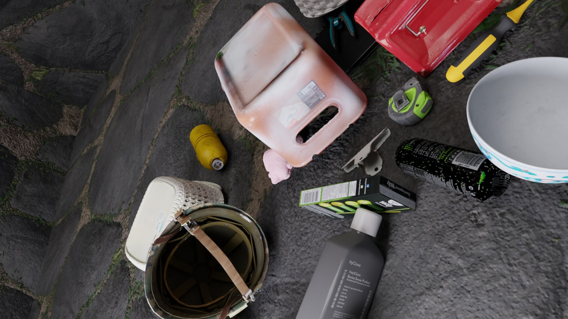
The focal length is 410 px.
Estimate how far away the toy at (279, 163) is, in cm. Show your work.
Endpoints: (262, 161), (303, 142)
Real size ≈ 8.6 cm
Size in the image = √((303 − 262)² + (161 − 142)²) = 45 px
Distance from the camera = focal length × real size ÷ size in the image = 410 × 8.6 ÷ 45 = 78.4 cm
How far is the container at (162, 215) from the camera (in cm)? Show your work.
Endpoints: (129, 261), (218, 184)
Real size ≈ 27.2 cm
Size in the image = √((218 − 129)² + (261 − 184)²) = 118 px
Distance from the camera = focal length × real size ÷ size in the image = 410 × 27.2 ÷ 118 = 94.5 cm
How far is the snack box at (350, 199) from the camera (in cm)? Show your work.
Endpoints: (299, 205), (414, 192)
Real size ≈ 16.6 cm
Size in the image = √((414 − 299)² + (205 − 192)²) = 116 px
Distance from the camera = focal length × real size ÷ size in the image = 410 × 16.6 ÷ 116 = 58.7 cm
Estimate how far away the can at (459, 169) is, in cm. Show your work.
Endpoints: (397, 147), (508, 186)
Real size ≈ 14.5 cm
Size in the image = √((508 − 397)² + (186 − 147)²) = 118 px
Distance from the camera = focal length × real size ÷ size in the image = 410 × 14.5 ÷ 118 = 50.4 cm
